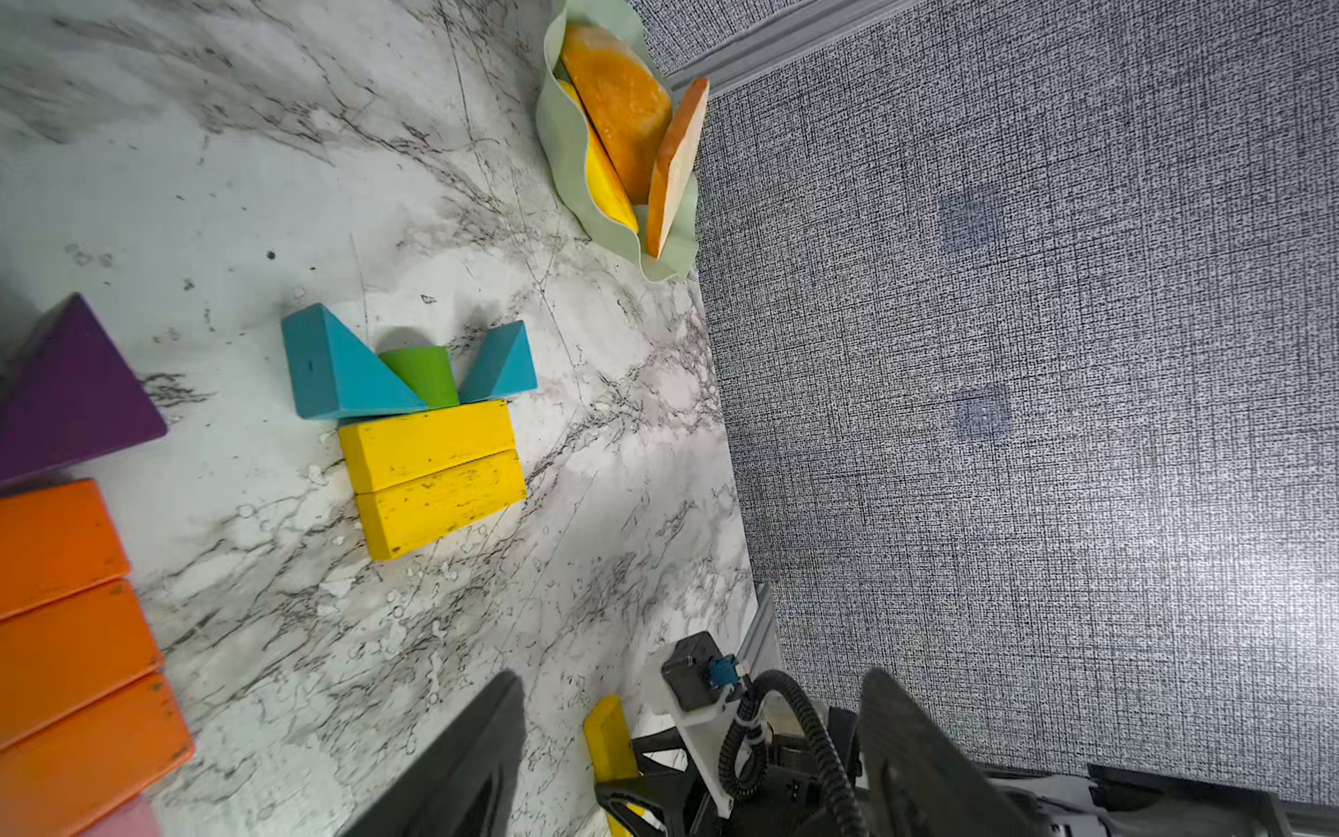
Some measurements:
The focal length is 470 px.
### the depth at the green stub @ [420, 364]? A rough figure will do.
about 23 cm

### the depth at the yellow bar @ [415, 513]? A rough figure will do.
about 22 cm

### Let me know the length of the yellow bar @ [415, 513]. A rough figure will do.
about 9 cm

### Determine the physical width of the yellow bar @ [415, 513]. A rough figure will do.
about 3 cm

### Please compute the straight-line distance between the yellow bar @ [415, 513] and the green stub @ [420, 364]. A rough figure will do.
about 7 cm

